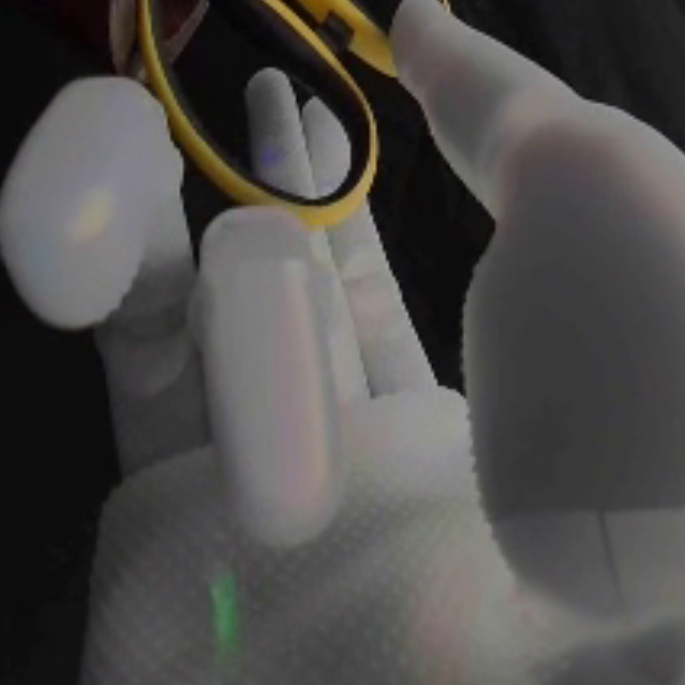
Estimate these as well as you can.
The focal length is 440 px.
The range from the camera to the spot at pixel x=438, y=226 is 56.2 cm.
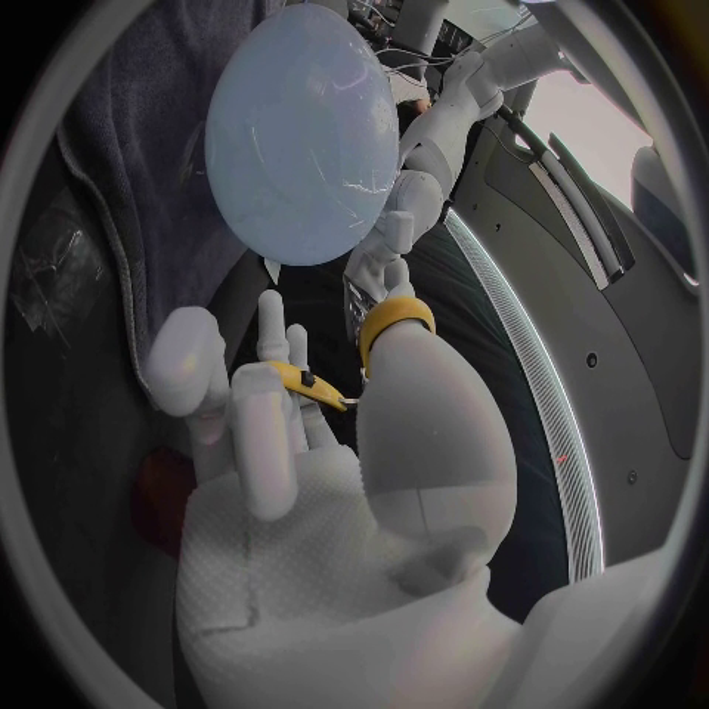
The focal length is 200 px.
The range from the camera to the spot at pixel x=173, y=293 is 14.1 cm.
